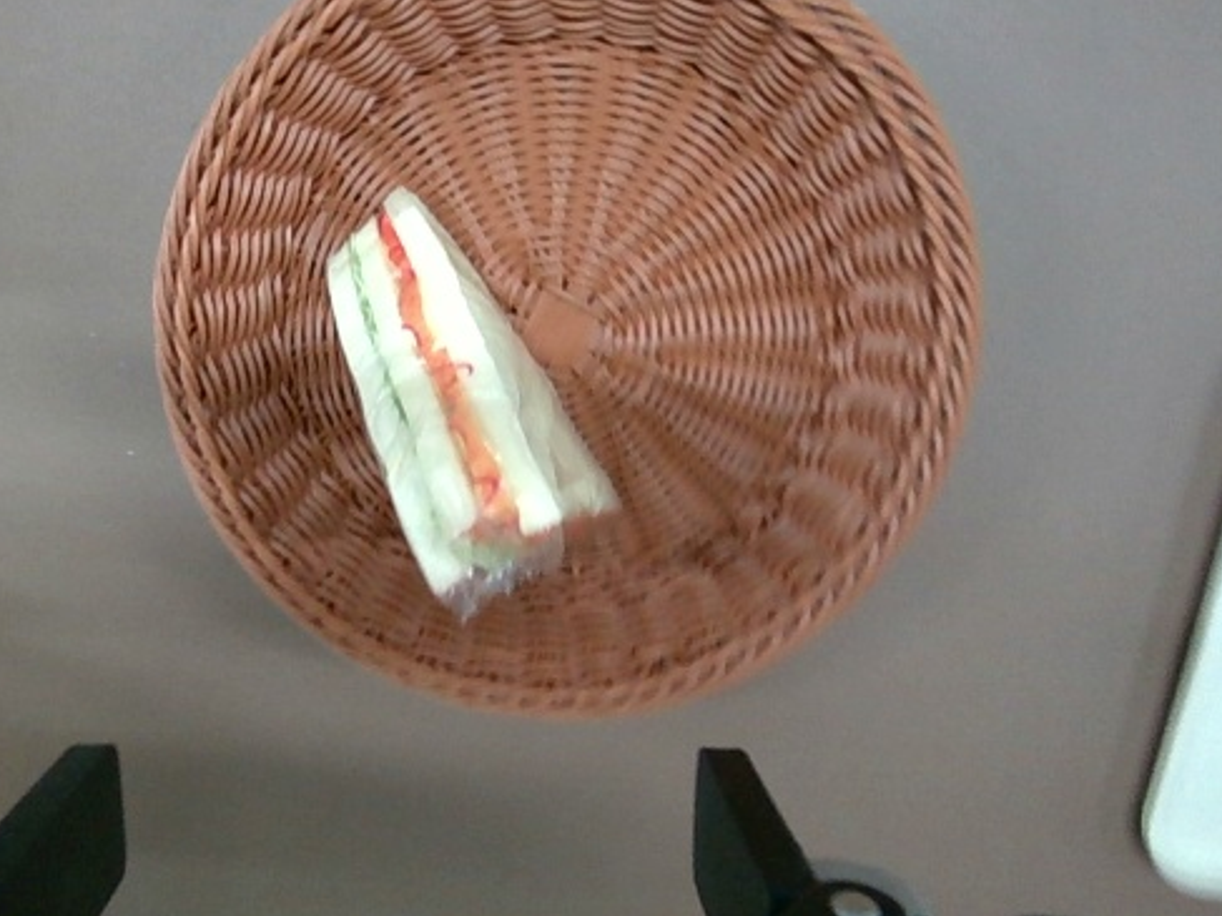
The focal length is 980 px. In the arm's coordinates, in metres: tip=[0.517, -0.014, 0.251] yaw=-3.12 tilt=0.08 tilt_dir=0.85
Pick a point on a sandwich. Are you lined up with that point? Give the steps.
Sandwich: pixel (460, 425)
Spot straight below the gripper: (467, 528)
Offset right in the picture ~ -0.003 m
Offset up in the picture ~ 0.028 m
Picture right, in the arm's axes = (cos(yaw), sin(yaw)) = (cos(-3.12), sin(-3.12)) = (-1.000, -0.022)
Picture up, in the arm's axes = (-sin(yaw), cos(yaw)) = (0.022, -1.000)
Move = offset right * picture right + offset up * picture up = -0.003 * (-1.000, -0.022) + 0.028 * (0.022, -1.000) = (0.004, -0.028) m
Goal = tip + move = (0.517, -0.014) + (0.004, -0.028) = (0.521, -0.042) m
Distance to move = sqrt(0.004**2 + (-0.028)**2) = 0.028 m
Lined up (within 0.02 m)? 0.028 >= 0.02, so no
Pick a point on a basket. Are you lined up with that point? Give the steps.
Basket: pixel (809, 136)
Spot straight below the gripper: (467, 528)
Offset right in the picture ~ 0.120 m
Offset up in the picture ~ 0.119 m
Picture right, in the arm's axes = (cos(yaw), sin(yaw)) = (cos(-3.12), sin(-3.12)) = (-1.000, -0.022)
Picture up, in the arm's axes = (-sin(yaw), cos(yaw)) = (0.022, -1.000)
Move = offset right * picture right + offset up * picture up = 0.120 * (-1.000, -0.022) + 0.119 * (0.022, -1.000) = (-0.117, -0.122) m
Goal = tip + move = (0.517, -0.014) + (-0.117, -0.122) = (0.400, -0.136) m
Distance to move = sqrt((-0.117)**2 + (-0.122)**2) = 0.169 m
Lined up (within 0.02 m)? 0.169 >= 0.02, so no
